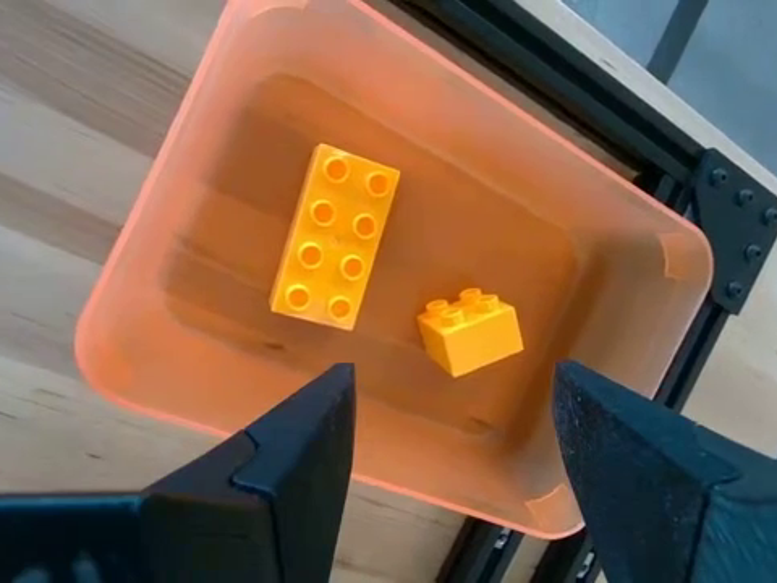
### In photo terms, if a rope tied to the orange bin at pixel <520, 224> is pulled leftwards, does the orange bin at pixel <520, 224> move away from the centre or toward the centre?
toward the centre

### Turning the camera which way, left or right, would succeed in moving the orange bin at pixel <520, 224> toward the centre of the frame?
right

